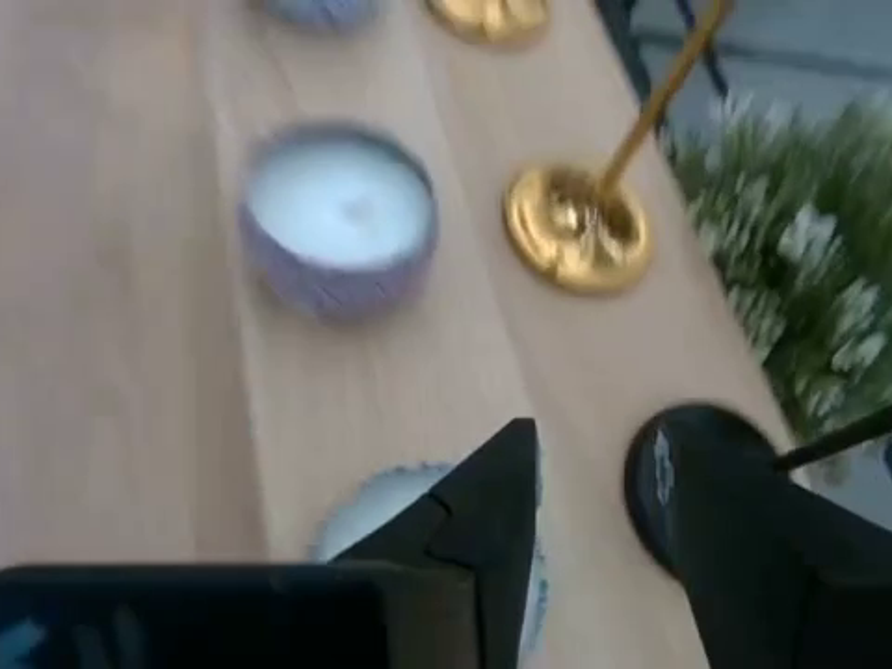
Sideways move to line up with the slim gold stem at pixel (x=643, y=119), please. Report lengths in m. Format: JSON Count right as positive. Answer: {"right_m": 0.028}
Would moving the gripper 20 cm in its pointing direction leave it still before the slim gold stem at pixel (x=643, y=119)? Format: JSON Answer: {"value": false}
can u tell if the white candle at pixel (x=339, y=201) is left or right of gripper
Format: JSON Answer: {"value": "left"}
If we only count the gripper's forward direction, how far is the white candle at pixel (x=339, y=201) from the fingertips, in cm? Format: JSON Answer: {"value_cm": 9.2}
